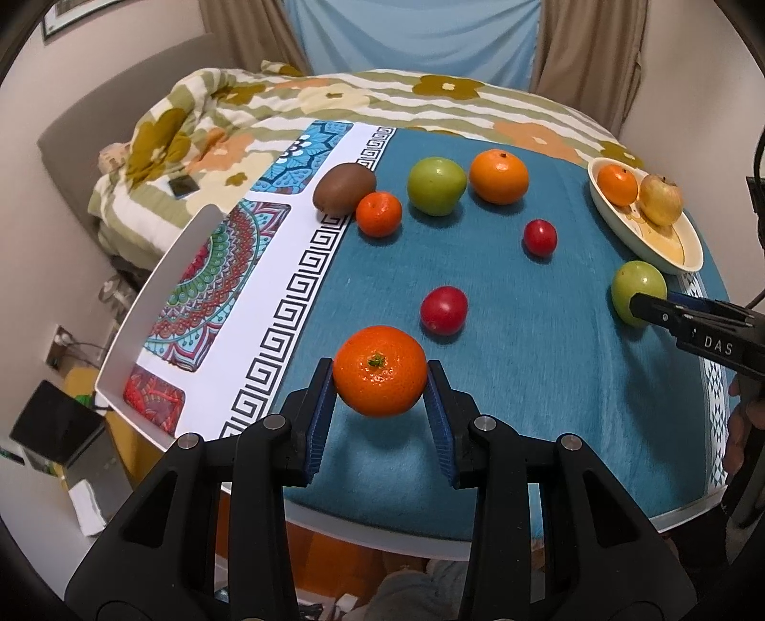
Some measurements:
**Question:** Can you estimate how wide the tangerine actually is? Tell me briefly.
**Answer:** The real width of the tangerine is roughly 3.4 cm.

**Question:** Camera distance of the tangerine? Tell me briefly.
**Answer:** The tangerine sits 9.8 cm from the camera.

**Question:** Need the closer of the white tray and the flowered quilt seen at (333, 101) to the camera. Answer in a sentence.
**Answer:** When the white tray and the flowered quilt are compared by distance to the camera, the closer is the white tray.

